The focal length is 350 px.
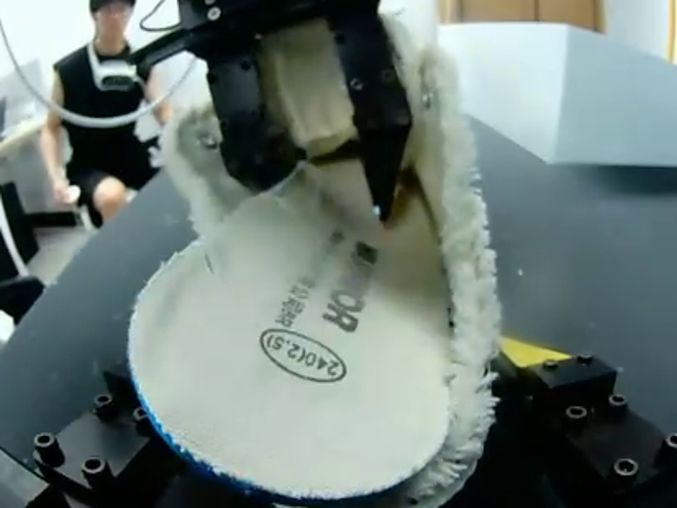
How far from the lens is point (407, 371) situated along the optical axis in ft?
0.245

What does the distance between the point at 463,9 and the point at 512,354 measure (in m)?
1.415

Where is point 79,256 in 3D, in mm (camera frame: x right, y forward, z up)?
(-181, 194, -7)

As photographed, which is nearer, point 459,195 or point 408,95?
point 459,195

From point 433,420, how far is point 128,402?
7.2cm

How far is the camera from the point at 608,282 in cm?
14.6

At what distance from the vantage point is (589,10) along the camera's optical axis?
945 millimetres

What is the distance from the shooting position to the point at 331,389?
6.9 cm

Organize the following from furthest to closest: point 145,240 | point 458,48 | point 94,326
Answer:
point 458,48 → point 145,240 → point 94,326

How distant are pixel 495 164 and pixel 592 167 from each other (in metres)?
0.117

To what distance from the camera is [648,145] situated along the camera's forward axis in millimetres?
275

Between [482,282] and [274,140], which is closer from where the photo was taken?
[482,282]

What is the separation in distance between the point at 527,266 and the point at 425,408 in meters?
0.133

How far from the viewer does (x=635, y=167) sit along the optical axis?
0.280 m

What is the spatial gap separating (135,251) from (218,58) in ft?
0.455

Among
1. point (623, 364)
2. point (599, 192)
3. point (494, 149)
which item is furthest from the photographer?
point (494, 149)

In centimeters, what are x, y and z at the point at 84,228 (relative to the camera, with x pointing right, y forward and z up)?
(-150.9, 165.8, 10.3)

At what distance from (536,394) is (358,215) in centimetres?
8.4

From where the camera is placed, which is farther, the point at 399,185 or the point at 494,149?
the point at 494,149

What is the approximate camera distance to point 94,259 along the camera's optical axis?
0.624ft

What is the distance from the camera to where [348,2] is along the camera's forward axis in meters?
0.100

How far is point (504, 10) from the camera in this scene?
1012 mm

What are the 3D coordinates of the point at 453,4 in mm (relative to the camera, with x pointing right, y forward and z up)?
(429, 1029, 951)
